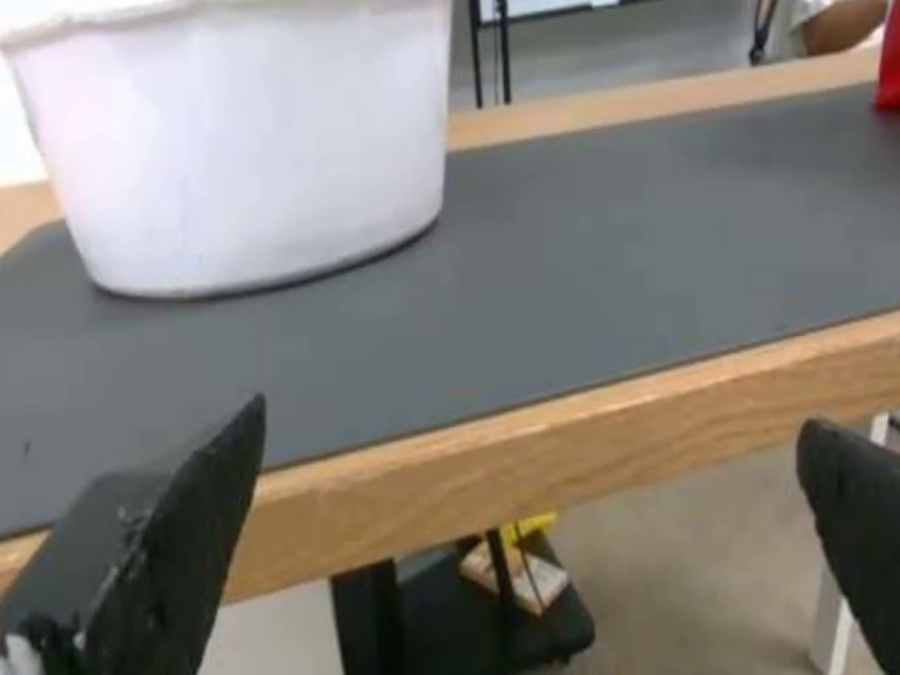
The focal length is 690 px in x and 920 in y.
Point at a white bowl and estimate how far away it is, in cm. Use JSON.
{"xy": [241, 134], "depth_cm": 28.5}
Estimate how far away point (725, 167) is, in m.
0.432
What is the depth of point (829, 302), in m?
0.256
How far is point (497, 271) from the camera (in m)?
0.315
